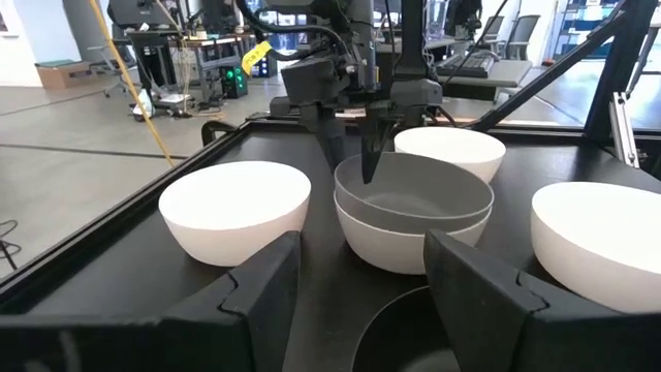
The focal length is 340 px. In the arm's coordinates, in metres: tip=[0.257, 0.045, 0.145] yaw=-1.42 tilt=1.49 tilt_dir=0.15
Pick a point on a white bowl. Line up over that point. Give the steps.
White bowl: at (398, 243)
Going straight down, the gripper lands: below the image
Offset right in the image ≈ 0.044 m
Offset up in the image ≈ 0.150 m
Image right, in the arm's axes = (cos(yaw), sin(yaw)) = (cos(-1.42), sin(-1.42)) = (0.150, -0.989)
Image up, in the arm's axes = (-sin(yaw), cos(yaw)) = (0.989, 0.150)
Move = offset right × image right + offset up × image up = 0.044 × (0.150, -0.989) + 0.150 × (0.989, 0.150) = (0.155, -0.021) m
Goal = tip + move = (0.257, 0.045) + (0.155, -0.021) = (0.412, 0.024) m
Length of the move = √(0.155² + (-0.021)²) = 0.156 m
Lined up already (within 0.02 m)? 0.156 ≥ 0.02, so no
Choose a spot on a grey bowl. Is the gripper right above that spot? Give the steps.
Grey bowl: at (413, 196)
Going straight down, the gripper lands: below the image
Offset right in the image ≈ 0.083 m
Offset up in the image ≈ 0.269 m
Image right, in the arm's axes = (cos(yaw), sin(yaw)) = (cos(-1.42), sin(-1.42)) = (0.150, -0.989)
Image up, in the arm's axes = (-sin(yaw), cos(yaw)) = (0.989, 0.150)
Move = offset right × image right + offset up × image up = 0.083 × (0.150, -0.989) + 0.269 × (0.989, 0.150) = (0.278, -0.042) m
Goal = tip + move = (0.257, 0.045) + (0.278, -0.042) = (0.535, 0.003) m
Length of the move = √(0.278² + (-0.042)²) = 0.281 m
Lined up (within 0.02 m)? 0.281 ≥ 0.02, so no
